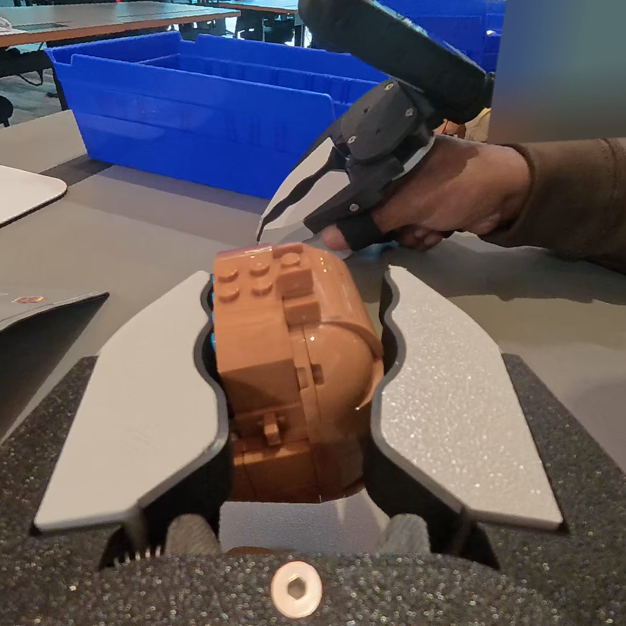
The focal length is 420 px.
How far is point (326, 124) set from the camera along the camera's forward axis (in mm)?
325

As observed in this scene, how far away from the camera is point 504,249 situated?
361 mm

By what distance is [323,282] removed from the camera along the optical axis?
10.6 centimetres

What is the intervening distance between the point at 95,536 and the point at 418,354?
6.7cm

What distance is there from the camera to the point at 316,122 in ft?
1.073

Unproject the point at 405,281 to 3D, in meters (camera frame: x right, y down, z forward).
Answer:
(0.026, -0.009, 0.118)

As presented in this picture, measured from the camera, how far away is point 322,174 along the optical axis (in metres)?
0.294

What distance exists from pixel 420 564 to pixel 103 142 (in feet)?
1.555

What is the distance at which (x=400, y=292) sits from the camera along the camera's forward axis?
11.3 cm

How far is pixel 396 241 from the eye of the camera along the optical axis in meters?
0.325

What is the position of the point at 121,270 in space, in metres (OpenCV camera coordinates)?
(-0.135, -0.032, 0.293)

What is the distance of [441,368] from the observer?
88 mm

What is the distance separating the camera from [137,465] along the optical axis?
0.068 m

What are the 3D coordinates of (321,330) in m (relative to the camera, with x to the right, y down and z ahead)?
(0.002, 0.004, 0.093)

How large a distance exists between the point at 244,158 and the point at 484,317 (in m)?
0.244
